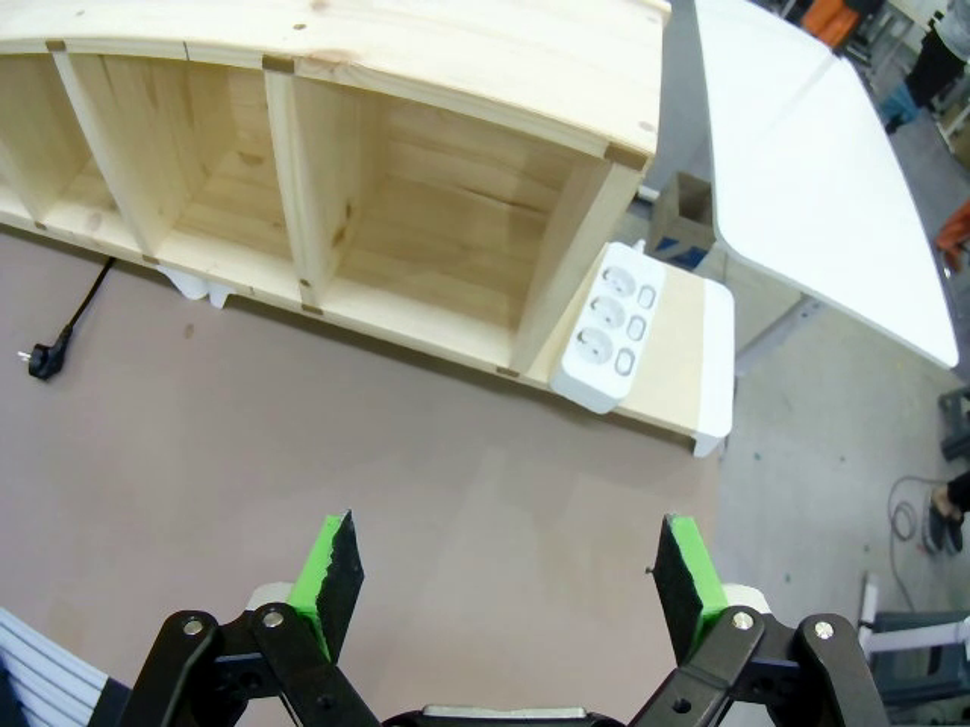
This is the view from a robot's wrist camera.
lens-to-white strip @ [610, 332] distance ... 50.9 cm
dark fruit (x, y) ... not in frame
